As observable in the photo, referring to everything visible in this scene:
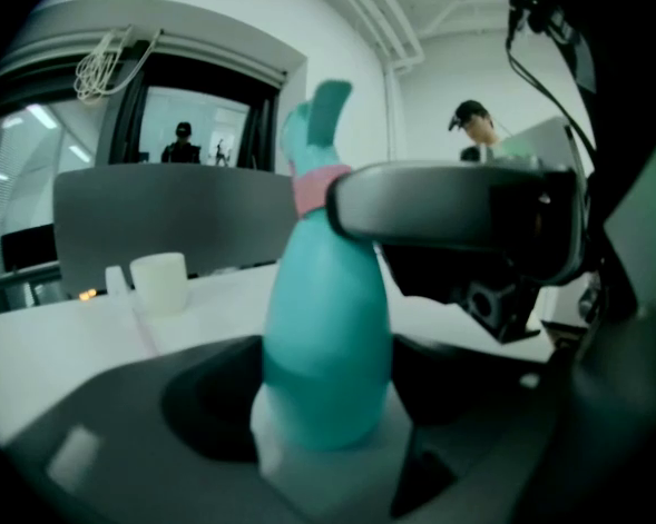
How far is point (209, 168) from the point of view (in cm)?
28.1

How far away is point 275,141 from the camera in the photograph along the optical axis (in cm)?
76.9

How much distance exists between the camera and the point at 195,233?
0.292 m

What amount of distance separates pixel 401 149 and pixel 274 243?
5.544ft

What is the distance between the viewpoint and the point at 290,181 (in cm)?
42.8

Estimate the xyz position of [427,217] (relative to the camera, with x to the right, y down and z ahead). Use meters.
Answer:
(0.030, -0.013, 0.045)

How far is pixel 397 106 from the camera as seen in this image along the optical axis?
49.56 inches

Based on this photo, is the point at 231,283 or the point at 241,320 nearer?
the point at 241,320

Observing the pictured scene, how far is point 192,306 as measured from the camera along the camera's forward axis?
21.6 cm

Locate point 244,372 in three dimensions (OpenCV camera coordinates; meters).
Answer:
(-0.037, 0.049, 0.063)

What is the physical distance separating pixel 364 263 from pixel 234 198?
0.380m

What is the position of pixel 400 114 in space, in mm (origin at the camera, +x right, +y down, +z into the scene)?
(778, -1565, 1326)

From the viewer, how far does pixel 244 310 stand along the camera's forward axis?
22.3 centimetres

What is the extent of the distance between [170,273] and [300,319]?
231mm

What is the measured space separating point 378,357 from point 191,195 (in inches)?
15.86

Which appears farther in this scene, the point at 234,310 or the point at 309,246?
the point at 234,310

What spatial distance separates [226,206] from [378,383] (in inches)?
15.83

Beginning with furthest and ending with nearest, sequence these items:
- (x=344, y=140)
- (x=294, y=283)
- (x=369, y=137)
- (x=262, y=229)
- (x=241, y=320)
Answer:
(x=369, y=137)
(x=344, y=140)
(x=262, y=229)
(x=241, y=320)
(x=294, y=283)

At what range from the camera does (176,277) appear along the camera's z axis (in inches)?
7.29

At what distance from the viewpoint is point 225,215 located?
0.329 meters

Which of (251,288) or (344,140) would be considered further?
(344,140)

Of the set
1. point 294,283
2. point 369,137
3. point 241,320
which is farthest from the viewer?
point 369,137

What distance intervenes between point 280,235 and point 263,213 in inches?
2.99
